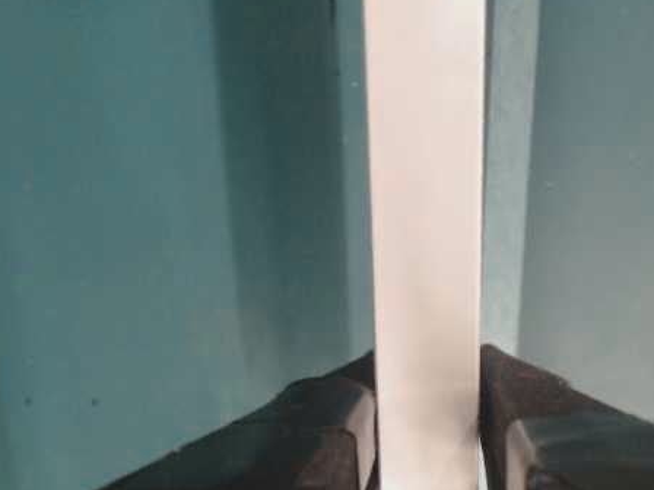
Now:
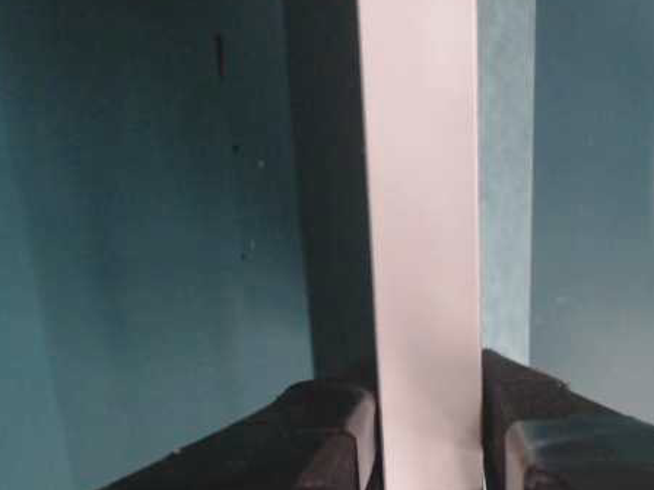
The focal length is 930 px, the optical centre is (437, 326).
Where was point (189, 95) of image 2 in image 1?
[310, 13]
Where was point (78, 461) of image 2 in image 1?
[219, 261]
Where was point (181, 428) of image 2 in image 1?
[291, 240]
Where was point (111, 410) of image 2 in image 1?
[244, 226]
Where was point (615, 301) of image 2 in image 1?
[586, 165]
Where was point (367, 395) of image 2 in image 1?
on the gripper
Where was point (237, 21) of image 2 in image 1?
out of view
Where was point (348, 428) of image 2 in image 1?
on the gripper
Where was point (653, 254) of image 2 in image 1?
[613, 135]
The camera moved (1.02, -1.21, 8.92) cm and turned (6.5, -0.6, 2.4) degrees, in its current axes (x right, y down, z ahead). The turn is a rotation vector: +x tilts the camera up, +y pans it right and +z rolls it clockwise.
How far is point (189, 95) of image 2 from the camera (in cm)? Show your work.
In image 1: (310, 13)
Lens distortion: small
Corrected for the turn = (310, 13) rotated by (-6.5, 0.6, -2.4) degrees = (313, 132)
Disparity in x = 313 - 189 = 124 px
Pixels from centre = 313 - 437 = -124 px
Depth = (focal length * move right - pixels from centre * move ahead) / disparity = (930 * 1.02 - (-124) * 8.92) / 124 = (948.6 - (-1106.08)) / 124 = 2054.68 / 124 = 16.6 cm
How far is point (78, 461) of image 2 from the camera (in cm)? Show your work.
In image 1: (219, 261)
Lens distortion: small
Corrected for the turn = (219, 261) rotated by (-6.5, 0.6, -2.4) degrees = (229, 376)
Disparity in x = 229 - 78 = 151 px
Pixels from centre = 229 - 437 = -208 px
Depth = (focal length * move right - pixels from centre * move ahead) / disparity = (930 * 1.02 - (-208) * 8.92) / 151 = (948.6 - (-1855.36)) / 151 = 2803.96 / 151 = 18.6 cm
